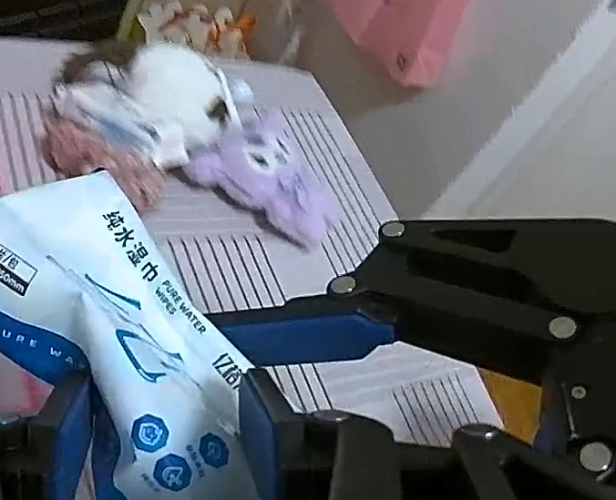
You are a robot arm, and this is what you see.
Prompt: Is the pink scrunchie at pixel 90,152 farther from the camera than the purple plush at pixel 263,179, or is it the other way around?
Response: the purple plush

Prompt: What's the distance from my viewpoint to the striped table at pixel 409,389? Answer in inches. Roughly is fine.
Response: about 19 in

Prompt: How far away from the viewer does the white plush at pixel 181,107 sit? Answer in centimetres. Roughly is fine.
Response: about 45 cm

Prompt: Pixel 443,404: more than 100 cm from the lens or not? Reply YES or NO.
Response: NO

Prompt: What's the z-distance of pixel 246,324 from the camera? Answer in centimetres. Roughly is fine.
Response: about 18 cm

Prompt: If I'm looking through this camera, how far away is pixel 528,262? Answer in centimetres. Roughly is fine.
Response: about 18 cm

